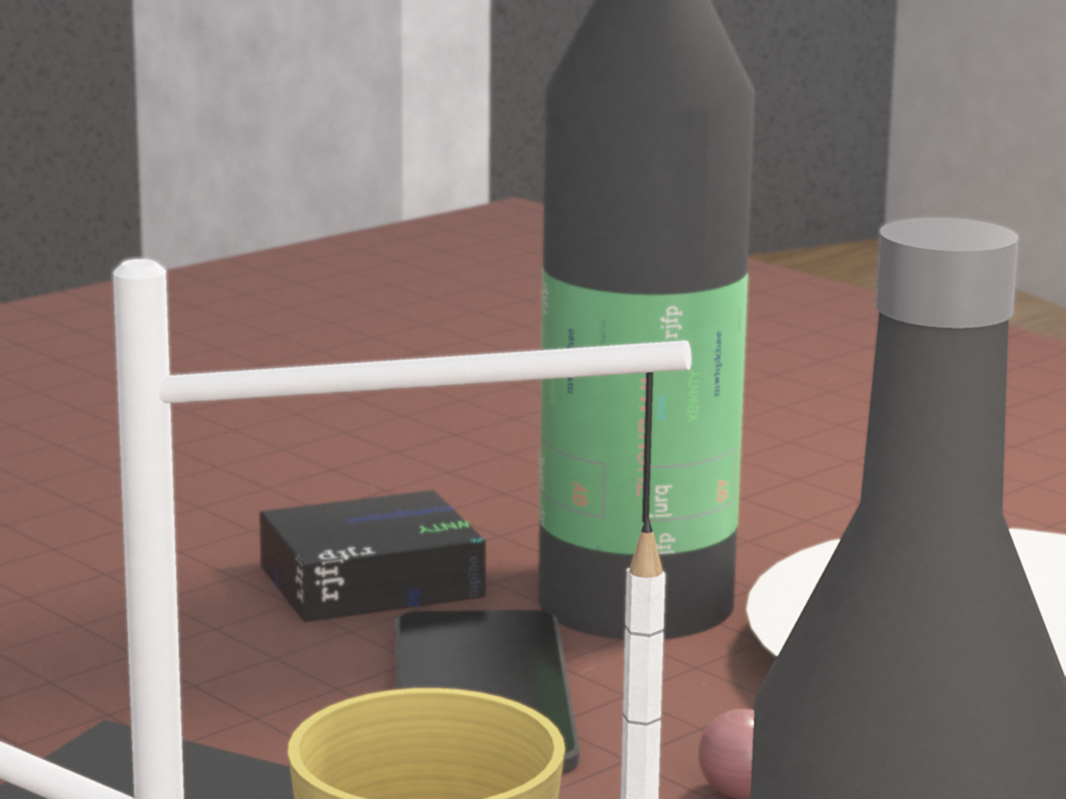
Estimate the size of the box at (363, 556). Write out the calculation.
Actual size ≈ 10.5 cm
Edge pixels: (263, 569), (485, 541)
Size in pixels = sqrt((485 - 263)^2 + (569 - 541)^2) = 224 px
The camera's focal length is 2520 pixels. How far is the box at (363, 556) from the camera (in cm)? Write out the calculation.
Distance from the camera = focal length * actual size / size in pixels = 2520 * 10.5 / 224 = 118.1 cm
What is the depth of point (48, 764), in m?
0.600
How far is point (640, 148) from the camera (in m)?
1.023
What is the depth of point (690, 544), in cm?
108.2
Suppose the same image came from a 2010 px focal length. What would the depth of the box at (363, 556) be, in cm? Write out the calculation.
Distance from the camera = focal length * actual size / size in pixels = 2010 * 10.5 / 224 = 94.2 cm
